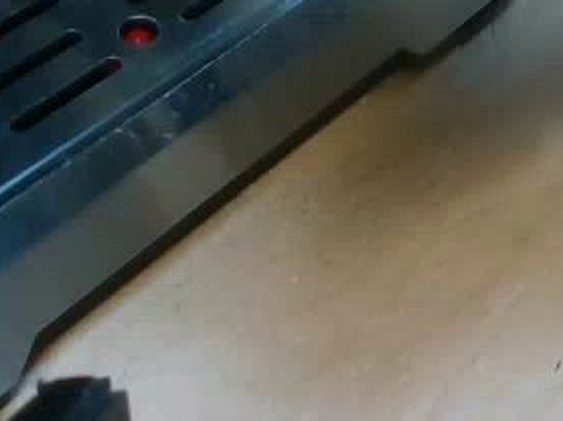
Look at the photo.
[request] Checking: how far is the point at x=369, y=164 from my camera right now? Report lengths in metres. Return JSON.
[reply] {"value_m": 0.40}
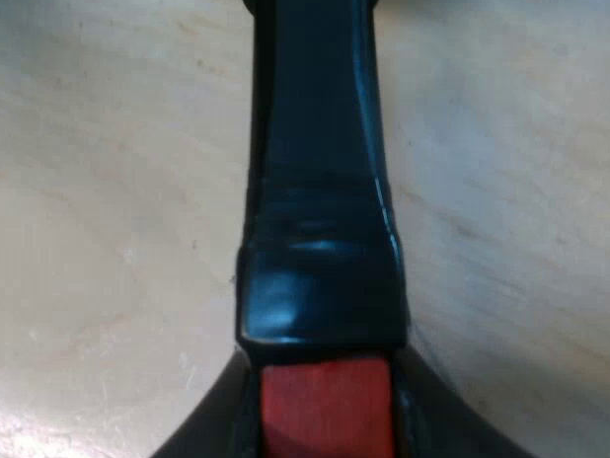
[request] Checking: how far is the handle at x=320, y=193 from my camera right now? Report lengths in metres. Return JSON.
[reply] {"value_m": 0.10}
